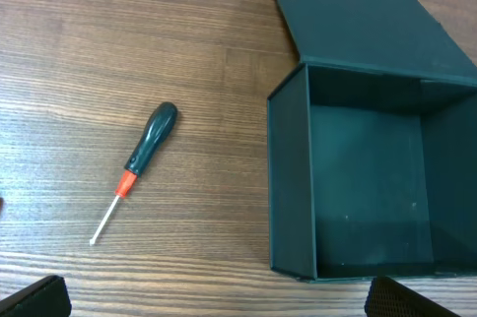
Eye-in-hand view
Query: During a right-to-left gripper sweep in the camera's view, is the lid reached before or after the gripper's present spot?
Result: before
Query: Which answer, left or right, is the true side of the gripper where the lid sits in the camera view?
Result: right
